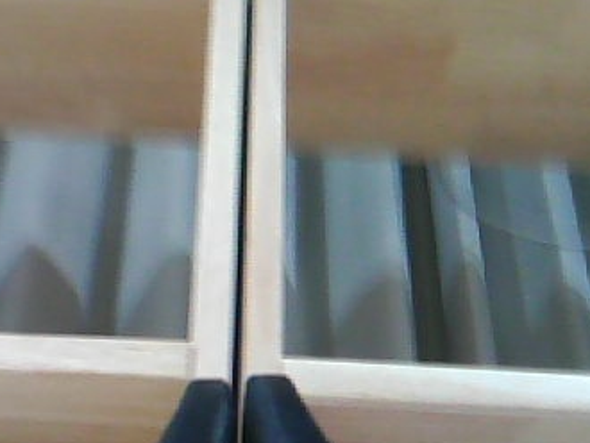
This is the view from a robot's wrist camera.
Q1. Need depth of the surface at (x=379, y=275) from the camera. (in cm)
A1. The surface at (x=379, y=275) sits 82.6 centimetres from the camera.

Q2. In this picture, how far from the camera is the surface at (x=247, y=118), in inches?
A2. Seen from the camera, the surface at (x=247, y=118) lies at a depth of 16.9 inches.

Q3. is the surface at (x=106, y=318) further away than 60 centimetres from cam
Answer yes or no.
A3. Yes.

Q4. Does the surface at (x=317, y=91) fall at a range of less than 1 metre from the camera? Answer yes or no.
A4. Yes.

